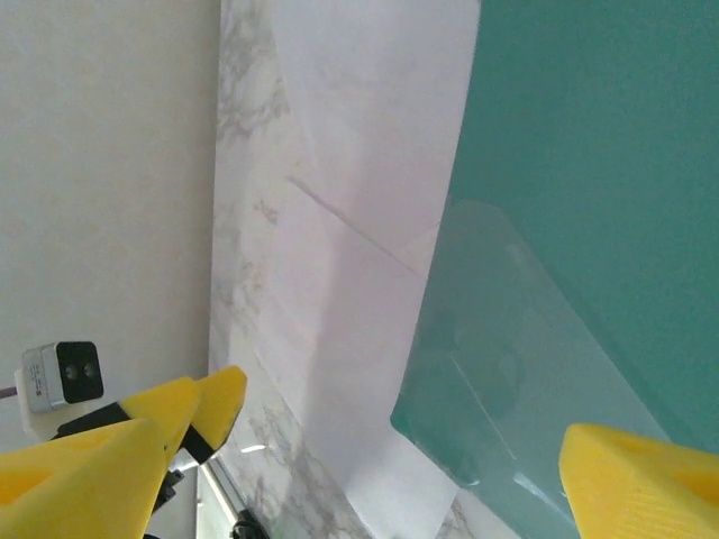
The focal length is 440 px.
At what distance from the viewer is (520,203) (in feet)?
0.744

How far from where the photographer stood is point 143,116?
0.582 meters

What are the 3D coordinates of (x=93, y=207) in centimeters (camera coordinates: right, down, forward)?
(-34.5, -8.6, 57.0)

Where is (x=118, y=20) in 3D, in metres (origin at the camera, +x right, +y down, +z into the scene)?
(-0.299, -0.314, 0.545)

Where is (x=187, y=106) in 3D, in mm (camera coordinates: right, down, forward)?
(-240, -233, 611)

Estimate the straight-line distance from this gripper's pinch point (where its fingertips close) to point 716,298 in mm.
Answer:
150

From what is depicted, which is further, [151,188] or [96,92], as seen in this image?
[151,188]

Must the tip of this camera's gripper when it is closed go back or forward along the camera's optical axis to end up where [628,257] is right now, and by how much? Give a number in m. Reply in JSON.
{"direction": "forward", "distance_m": 0.092}

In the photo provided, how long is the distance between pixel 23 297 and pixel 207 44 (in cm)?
40.9

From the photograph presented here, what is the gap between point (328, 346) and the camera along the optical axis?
385mm

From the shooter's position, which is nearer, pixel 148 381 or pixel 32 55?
pixel 32 55

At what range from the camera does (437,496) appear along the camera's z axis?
284 millimetres

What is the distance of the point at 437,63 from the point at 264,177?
259 mm

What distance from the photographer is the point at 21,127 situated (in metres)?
0.511

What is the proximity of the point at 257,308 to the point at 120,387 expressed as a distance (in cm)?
29.3

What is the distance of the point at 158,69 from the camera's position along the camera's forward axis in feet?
1.909

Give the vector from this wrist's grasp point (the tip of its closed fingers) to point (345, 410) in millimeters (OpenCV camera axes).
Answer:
(-12, 78, 275)

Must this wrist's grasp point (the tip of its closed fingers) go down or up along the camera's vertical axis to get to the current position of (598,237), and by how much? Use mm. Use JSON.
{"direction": "up", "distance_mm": 52}

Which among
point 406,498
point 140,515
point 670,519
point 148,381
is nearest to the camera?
point 670,519

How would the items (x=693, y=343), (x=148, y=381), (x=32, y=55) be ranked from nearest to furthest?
1. (x=693, y=343)
2. (x=32, y=55)
3. (x=148, y=381)

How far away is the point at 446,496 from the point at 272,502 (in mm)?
294

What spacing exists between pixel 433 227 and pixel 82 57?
0.514 m

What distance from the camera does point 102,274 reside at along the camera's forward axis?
59.3cm

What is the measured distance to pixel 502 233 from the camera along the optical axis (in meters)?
0.236

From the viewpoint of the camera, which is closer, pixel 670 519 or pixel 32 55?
pixel 670 519

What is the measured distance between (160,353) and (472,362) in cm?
54.9

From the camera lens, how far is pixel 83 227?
568 millimetres
